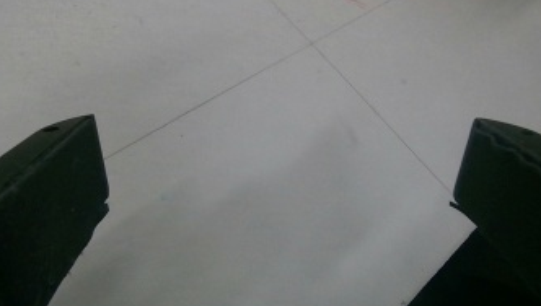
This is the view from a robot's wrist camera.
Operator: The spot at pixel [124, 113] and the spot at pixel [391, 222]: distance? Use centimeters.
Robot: 11.2 cm
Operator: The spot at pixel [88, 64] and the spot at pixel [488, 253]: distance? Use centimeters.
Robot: 17.7 cm
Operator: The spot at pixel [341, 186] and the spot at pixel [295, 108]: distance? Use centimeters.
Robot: 3.8 cm
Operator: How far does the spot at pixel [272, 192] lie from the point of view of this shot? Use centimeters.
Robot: 13.4 cm
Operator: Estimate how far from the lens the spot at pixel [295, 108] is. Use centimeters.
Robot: 15.3 cm
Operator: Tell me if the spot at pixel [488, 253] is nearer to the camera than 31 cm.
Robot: Yes
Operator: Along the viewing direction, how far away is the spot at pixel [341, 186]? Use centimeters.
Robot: 14.2 cm
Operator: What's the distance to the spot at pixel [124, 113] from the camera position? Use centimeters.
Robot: 13.4 cm
